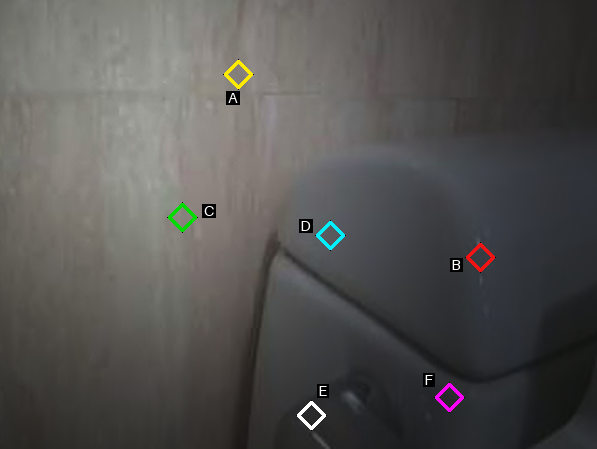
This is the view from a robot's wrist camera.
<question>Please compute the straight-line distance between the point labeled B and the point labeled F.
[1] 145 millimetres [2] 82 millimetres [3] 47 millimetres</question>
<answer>[3] 47 millimetres</answer>
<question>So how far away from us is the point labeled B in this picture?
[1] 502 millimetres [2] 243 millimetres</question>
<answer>[2] 243 millimetres</answer>
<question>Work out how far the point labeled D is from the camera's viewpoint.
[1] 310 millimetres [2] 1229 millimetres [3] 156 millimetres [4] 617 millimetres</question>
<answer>[1] 310 millimetres</answer>
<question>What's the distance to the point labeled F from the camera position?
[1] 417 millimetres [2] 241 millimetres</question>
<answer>[2] 241 millimetres</answer>
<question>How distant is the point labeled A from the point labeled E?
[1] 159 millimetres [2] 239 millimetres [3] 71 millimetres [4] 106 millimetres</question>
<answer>[1] 159 millimetres</answer>
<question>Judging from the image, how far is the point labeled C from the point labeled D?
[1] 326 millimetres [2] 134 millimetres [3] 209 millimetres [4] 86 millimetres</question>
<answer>[4] 86 millimetres</answer>
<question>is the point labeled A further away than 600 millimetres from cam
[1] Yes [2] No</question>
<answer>[2] No</answer>
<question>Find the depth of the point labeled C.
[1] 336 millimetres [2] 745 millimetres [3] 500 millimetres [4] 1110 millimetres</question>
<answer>[1] 336 millimetres</answer>
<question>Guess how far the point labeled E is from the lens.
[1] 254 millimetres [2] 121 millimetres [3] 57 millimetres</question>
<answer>[1] 254 millimetres</answer>
